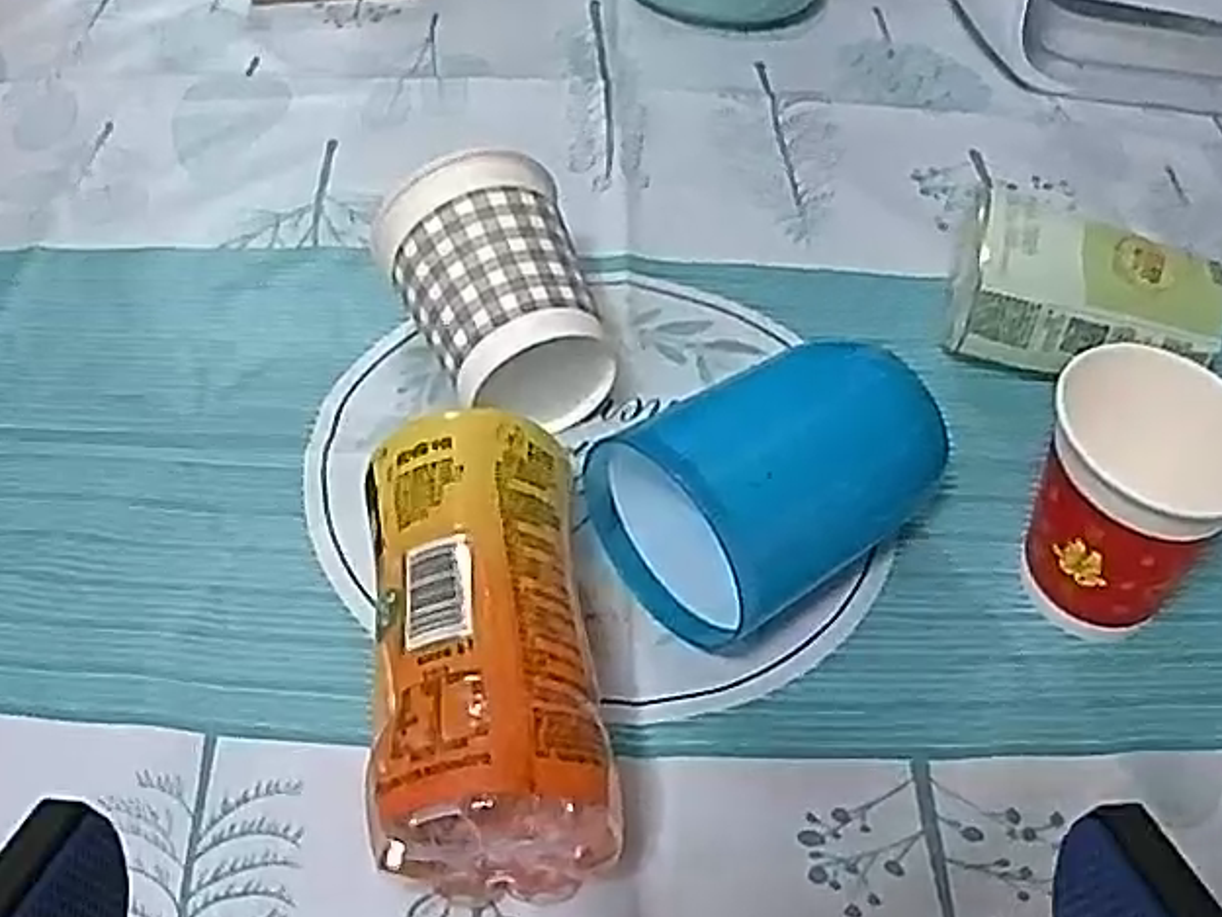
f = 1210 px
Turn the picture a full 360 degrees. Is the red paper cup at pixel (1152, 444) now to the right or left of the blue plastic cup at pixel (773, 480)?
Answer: Right
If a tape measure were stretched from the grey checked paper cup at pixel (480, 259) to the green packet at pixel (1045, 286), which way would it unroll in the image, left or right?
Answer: Right
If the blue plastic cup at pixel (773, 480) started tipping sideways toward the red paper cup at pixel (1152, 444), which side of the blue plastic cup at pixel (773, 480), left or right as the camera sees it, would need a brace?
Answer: Right
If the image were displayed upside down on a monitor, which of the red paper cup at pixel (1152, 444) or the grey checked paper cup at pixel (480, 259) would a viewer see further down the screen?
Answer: The grey checked paper cup
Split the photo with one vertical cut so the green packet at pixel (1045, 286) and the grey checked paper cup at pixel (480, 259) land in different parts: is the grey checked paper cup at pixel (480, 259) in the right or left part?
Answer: Left
